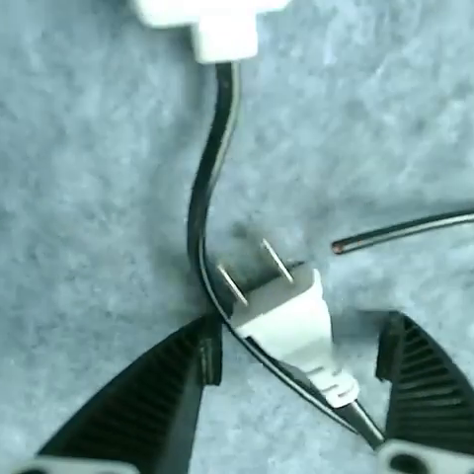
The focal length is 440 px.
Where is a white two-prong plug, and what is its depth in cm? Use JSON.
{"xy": [282, 315], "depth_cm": 11.9}
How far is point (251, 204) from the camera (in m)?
0.110
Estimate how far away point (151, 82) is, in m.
0.096
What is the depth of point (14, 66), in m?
0.095
